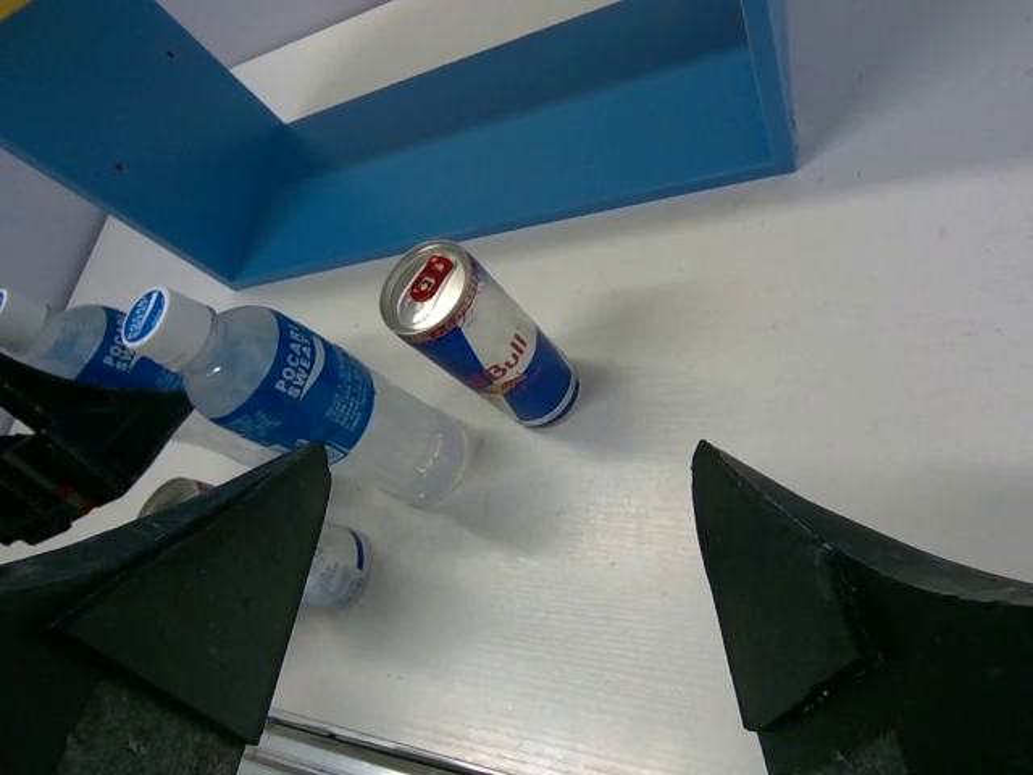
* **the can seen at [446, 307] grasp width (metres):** 0.049
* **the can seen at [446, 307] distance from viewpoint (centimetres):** 29.2
